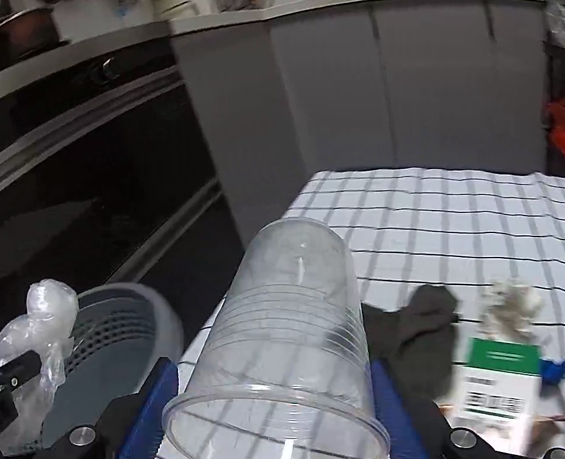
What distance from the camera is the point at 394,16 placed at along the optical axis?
91.2 centimetres

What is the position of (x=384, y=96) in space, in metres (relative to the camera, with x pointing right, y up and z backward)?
(0.328, 0.438, -1.078)

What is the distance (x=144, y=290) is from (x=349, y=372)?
0.349 m

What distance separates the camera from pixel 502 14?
2.496 feet

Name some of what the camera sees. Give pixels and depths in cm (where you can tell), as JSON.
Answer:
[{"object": "bin", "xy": [120, 334], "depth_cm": 44.6}, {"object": "dark grey rag", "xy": [423, 339], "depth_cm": 23.0}, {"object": "green carton", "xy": [499, 380], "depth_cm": 16.9}, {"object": "clear plastic cup", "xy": [287, 345]}, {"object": "checked cloth", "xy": [475, 210], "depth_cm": 41.5}]

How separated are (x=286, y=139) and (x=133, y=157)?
2.209 feet

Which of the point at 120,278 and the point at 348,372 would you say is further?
the point at 120,278

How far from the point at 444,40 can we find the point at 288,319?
1104 mm

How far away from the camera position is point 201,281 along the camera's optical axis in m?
0.827

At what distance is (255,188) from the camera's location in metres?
1.047

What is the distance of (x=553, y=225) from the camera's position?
1.155ft

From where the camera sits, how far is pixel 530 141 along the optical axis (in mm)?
929

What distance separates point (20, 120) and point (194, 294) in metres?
0.540

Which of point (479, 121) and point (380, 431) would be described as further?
point (479, 121)

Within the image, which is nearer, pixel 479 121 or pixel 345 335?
pixel 345 335

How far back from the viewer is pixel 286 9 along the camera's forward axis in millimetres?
1011

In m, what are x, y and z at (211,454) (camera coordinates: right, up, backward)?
(-0.026, -0.082, -0.112)

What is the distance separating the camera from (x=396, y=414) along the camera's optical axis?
0.084 m
